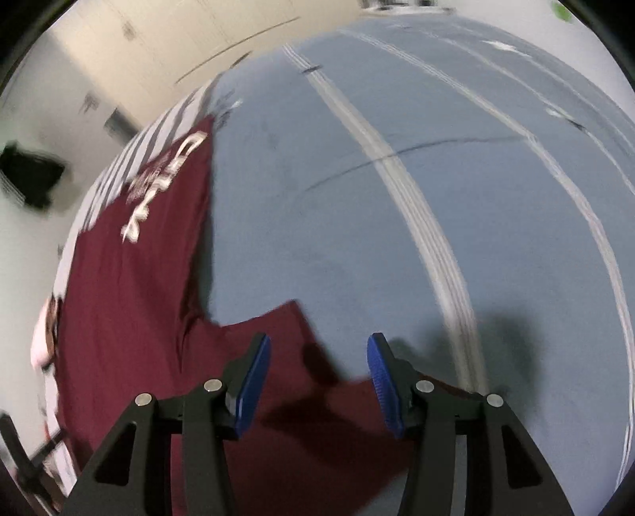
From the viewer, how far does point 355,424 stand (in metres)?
0.124

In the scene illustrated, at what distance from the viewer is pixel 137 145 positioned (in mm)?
597

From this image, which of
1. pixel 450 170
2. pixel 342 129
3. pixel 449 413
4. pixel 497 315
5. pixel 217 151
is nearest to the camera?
pixel 449 413

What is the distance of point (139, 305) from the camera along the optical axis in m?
0.239

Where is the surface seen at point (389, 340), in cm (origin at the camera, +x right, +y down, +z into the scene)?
(4.4, 4.2, 14.4)

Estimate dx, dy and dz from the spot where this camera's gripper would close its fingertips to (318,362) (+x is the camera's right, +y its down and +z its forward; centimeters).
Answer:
(-0.1, 2.1, 2.2)

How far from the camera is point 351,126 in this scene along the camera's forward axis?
23.4 cm

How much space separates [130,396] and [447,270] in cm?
34.6

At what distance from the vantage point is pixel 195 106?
495 mm

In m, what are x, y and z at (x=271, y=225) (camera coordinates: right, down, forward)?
(-0.042, -0.042, 0.212)

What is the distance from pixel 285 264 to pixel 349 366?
0.302 ft

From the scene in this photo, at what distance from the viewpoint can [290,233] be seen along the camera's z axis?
7.92 inches

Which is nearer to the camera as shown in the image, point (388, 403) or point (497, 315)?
point (388, 403)

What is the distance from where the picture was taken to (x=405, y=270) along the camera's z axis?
0.517ft

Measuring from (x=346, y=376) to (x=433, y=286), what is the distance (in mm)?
80

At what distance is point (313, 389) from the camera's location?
14.1 cm

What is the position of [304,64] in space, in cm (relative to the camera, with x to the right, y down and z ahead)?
(-2.9, -43.0, 37.4)

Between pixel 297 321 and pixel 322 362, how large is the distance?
0.034 metres

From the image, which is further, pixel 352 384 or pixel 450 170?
pixel 450 170

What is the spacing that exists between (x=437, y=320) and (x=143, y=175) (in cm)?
58.3

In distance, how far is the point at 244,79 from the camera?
0.450m

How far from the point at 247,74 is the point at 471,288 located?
2.259ft

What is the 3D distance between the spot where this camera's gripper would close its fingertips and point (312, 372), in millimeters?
33

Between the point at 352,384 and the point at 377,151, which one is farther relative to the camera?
the point at 377,151

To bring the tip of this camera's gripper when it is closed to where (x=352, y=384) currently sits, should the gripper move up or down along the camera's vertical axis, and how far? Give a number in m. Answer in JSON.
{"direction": "down", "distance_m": 0.032}

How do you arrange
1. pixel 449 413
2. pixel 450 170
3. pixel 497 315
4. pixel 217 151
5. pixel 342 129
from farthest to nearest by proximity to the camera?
pixel 217 151, pixel 342 129, pixel 450 170, pixel 497 315, pixel 449 413

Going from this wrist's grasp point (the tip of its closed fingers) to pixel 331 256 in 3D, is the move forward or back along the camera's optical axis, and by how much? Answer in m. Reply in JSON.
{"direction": "forward", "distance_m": 0.051}
